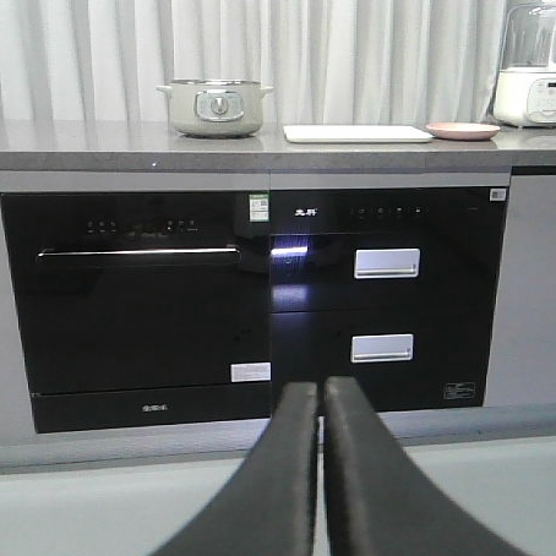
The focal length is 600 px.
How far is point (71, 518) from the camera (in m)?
1.42
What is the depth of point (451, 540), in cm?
6.6
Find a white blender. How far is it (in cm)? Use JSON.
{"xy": [534, 67], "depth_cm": 187.5}
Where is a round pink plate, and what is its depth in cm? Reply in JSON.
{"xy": [463, 131], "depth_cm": 156.8}
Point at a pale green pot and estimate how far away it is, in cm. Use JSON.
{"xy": [216, 105], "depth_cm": 149.9}
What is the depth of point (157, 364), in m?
1.52
